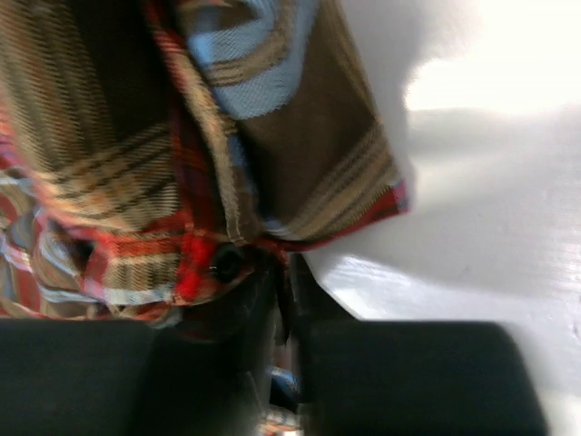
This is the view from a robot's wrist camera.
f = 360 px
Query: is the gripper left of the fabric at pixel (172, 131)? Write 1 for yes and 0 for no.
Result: 0
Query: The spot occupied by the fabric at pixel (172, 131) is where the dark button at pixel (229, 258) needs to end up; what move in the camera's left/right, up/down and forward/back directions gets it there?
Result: left by 14 millimetres, then up by 39 millimetres, then back by 14 millimetres
